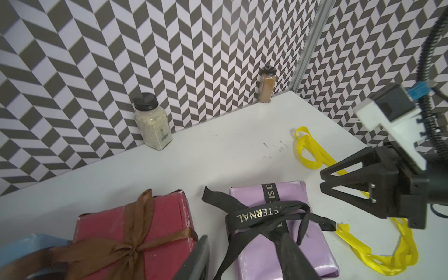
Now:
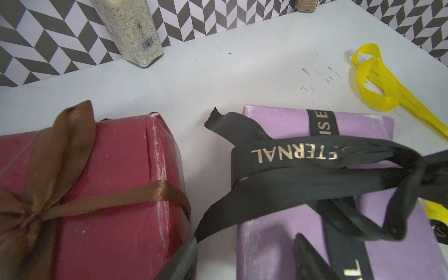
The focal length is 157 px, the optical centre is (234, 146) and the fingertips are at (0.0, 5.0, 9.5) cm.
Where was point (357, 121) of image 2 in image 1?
[287, 187]
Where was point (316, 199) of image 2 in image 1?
[268, 231]
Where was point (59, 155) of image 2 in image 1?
[141, 218]
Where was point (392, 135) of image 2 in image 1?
[305, 191]
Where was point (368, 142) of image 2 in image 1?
[289, 202]
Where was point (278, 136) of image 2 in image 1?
[249, 205]
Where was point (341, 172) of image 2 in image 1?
[281, 217]
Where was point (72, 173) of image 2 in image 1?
[147, 227]
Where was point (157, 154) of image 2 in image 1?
[185, 213]
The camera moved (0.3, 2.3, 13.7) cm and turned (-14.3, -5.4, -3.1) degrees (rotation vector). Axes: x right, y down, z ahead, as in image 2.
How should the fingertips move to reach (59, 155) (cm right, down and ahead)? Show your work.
Same point in image 1: (141, 218)
Lens distortion: small
Corrected for the turn = (141, 218) rotated by (14.3, 5.4, 3.1) degrees = (163, 168)
Parallax in x = 163 - 59 = 104 px
Pixels from centre = 163 - 234 = -71 px
Depth = (focal length * move right - pixels from centre * move ahead) / parallax = (157 * 0.3 - (-71) * 13.7) / 104 = (47.1 - (-972.7)) / 104 = 1019.8 / 104 = 9.8 cm
Right of the camera ≈ -11.0 cm
Down from the camera ≈ 0.4 cm
Offset = (right, down, depth) - fingertips = (-11.0, 0.4, 9.8) - (0.0, 5.0, 9.5) = (-11.0, -4.6, 0.3) cm
Is that point where the fingertips would close? no
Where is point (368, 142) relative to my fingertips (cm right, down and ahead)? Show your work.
Same point in image 1: (289, 202)
Lens distortion: small
Corrected for the turn = (289, 202) rotated by (14.3, 5.4, 3.1) degrees = (300, 165)
Parallax in x = 300 - 368 = -68 px
Pixels from centre = 300 - 234 = 66 px
Depth = (focal length * move right - pixels from centre * move ahead) / parallax = (157 * 0.3 - 66 * 13.7) / (-68) = (47.1 - 904.2) / (-68) = -857.1 / (-68) = 12.6 cm
Right of the camera = (x - centre x) * depth / focal length = (368 - 234) * 12.6 / 157 = 10.8 cm
Down from the camera = (y - centre y) * depth / focal length = (142 - 146) * 12.6 / 157 = -0.3 cm
Offset = (right, down, depth) - fingertips = (10.8, -0.3, 12.6) - (0.0, 5.0, 9.5) = (10.8, -5.3, 3.1) cm
Is that point where the fingertips would close? no
